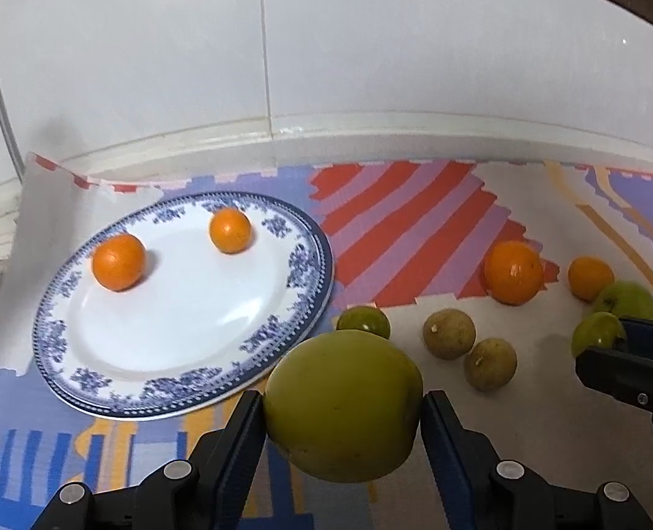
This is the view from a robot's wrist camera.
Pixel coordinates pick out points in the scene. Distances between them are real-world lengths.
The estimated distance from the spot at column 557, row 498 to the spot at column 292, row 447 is 7.0 cm.
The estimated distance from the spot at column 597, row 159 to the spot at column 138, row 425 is 55.7 cm.
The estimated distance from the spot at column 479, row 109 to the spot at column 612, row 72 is 21.1 cm.
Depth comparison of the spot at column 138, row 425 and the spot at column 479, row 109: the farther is the spot at column 479, row 109.
